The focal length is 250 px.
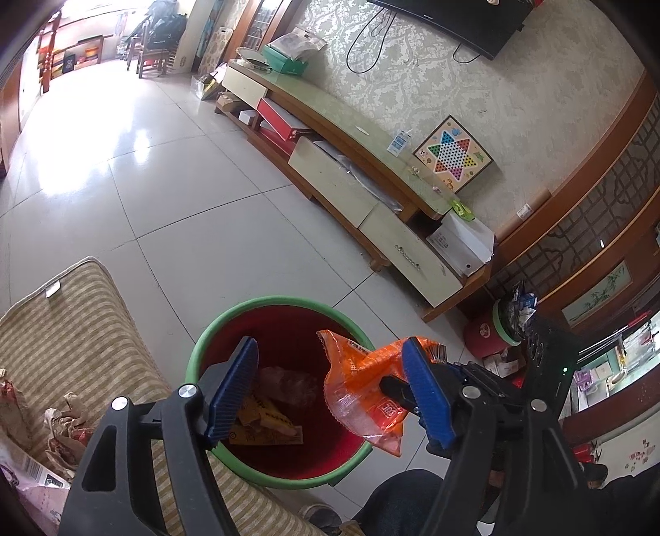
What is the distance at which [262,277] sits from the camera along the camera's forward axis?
0.829 meters

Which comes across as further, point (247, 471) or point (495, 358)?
point (495, 358)

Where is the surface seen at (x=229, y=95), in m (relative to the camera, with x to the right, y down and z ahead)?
(-0.635, -1.149, 1.194)

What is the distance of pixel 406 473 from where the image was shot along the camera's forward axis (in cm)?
28.1

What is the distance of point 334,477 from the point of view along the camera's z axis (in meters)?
0.210

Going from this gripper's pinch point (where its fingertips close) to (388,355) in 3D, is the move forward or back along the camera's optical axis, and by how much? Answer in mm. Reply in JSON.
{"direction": "forward", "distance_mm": 54}

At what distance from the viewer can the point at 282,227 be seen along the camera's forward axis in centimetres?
99.7

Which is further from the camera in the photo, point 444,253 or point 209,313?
point 444,253

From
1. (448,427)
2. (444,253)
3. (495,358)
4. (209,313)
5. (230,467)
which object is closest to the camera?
(448,427)

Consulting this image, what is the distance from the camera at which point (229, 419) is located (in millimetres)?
76

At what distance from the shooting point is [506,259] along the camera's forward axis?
0.994 metres

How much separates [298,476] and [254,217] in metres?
0.920

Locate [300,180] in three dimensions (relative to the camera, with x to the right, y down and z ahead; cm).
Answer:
(-14.5, -46.2, 113.7)

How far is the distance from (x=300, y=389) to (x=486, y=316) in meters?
1.003

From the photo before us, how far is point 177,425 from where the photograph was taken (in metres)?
0.057

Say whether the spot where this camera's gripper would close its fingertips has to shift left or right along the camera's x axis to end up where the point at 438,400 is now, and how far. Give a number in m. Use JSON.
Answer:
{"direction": "right", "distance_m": 0.038}

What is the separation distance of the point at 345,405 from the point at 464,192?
1211 mm

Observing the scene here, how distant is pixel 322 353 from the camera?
0.383 meters

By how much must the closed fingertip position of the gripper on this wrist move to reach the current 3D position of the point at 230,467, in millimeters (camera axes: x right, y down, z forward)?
(-91, 139, 40)

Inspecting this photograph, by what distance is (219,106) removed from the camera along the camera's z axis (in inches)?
48.49

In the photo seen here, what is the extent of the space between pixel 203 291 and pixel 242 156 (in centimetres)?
81.7

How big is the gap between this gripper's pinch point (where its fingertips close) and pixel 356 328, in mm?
215

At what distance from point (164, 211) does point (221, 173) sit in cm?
35.4

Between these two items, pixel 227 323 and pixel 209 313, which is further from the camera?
pixel 209 313

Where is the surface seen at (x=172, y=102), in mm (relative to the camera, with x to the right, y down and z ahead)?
(-1126, -1244, 1211)

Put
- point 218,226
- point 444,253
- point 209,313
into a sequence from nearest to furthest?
point 209,313
point 218,226
point 444,253

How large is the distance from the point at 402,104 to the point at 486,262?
87.2 centimetres
